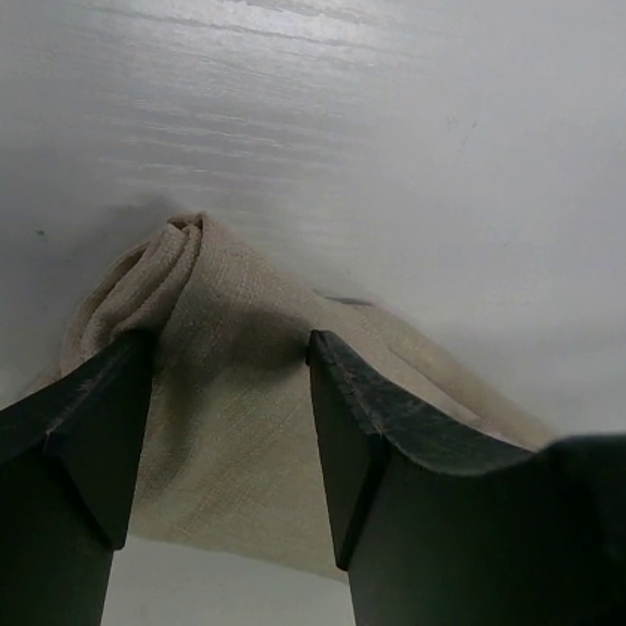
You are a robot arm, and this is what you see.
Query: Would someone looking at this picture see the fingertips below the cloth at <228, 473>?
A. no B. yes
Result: A
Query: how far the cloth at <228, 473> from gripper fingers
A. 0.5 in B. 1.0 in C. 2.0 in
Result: C
